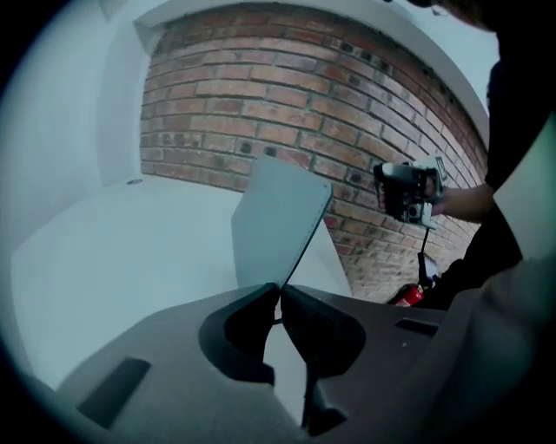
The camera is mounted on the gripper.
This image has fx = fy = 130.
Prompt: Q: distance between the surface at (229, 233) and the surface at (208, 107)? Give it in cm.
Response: 40.4 cm

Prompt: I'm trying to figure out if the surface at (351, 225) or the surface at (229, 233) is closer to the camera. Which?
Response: The surface at (229, 233)

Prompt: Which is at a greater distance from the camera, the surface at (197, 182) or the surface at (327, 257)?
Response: The surface at (197, 182)

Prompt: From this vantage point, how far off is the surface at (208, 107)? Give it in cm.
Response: 30.6 cm

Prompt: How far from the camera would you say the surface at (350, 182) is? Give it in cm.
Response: 39.4 cm

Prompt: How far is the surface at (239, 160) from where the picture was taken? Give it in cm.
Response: 38.7 cm

